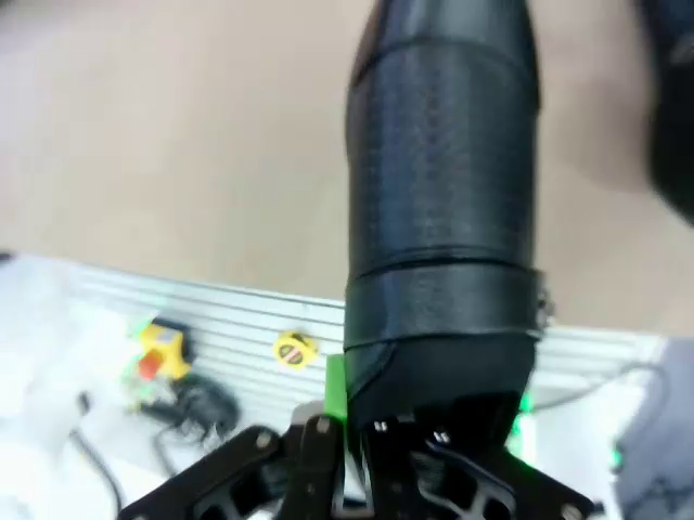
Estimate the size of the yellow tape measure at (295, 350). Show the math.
Real size ≈ 5.8 cm
Endpoints: (280, 335), (308, 363)
Apparent size = √((308 - 280)² + (363 - 335)²) = 40 px
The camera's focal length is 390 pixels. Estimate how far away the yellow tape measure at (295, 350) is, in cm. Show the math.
Depth = focal length · real size / apparent size = 390 · 5.8 / 40 = 56.5 cm
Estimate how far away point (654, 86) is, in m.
0.204
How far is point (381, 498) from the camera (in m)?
0.078
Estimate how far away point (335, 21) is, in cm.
24.3
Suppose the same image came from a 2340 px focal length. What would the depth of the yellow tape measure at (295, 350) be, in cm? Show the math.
Depth = focal length · real size / apparent size = 2340 · 5.8 / 40 = 339.3 cm
